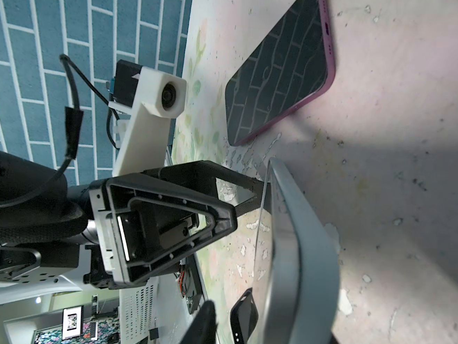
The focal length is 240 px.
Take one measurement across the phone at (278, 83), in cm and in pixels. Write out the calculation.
True size ≈ 14.5 cm
Opposite edges: (229, 143), (329, 23)
Size in pixels = √((329 - 229)² + (143 - 23)²) = 156 px
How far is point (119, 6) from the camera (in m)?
0.453
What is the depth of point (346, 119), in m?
0.143
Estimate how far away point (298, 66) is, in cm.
16.8
